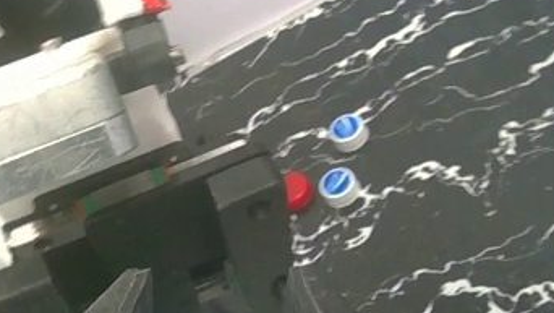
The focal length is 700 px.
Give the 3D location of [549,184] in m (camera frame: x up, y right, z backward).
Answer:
(-0.021, 0.199, -0.527)

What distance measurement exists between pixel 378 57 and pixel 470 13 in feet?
0.293

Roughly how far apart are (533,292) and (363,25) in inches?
12.59

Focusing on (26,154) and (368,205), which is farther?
(368,205)

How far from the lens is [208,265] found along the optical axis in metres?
0.244

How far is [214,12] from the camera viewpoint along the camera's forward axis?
2.632 ft

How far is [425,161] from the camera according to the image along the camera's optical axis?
0.582 meters

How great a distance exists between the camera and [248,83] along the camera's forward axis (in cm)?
72.1

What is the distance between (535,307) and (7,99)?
418 millimetres

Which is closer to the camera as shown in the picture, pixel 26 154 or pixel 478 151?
pixel 26 154

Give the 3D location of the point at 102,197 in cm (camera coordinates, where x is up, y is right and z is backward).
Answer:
(-1.2, -5.3, -21.0)

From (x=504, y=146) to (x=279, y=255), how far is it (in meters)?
0.380

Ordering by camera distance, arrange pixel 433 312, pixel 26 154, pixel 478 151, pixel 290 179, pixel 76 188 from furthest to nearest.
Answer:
1. pixel 290 179
2. pixel 478 151
3. pixel 433 312
4. pixel 76 188
5. pixel 26 154

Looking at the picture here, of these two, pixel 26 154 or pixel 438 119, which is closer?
pixel 26 154

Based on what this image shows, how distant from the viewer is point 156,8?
0.168 m

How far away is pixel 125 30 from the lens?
0.169 metres

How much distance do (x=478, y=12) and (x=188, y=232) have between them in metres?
0.496

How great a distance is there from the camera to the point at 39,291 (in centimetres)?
19.3

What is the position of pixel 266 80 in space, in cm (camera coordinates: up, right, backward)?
(7.6, -1.2, -71.5)

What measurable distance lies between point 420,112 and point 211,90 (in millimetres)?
233

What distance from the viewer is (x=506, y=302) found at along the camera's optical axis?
19.30 inches

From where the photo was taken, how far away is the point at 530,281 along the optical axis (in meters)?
0.492

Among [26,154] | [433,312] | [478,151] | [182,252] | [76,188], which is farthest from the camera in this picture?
[478,151]
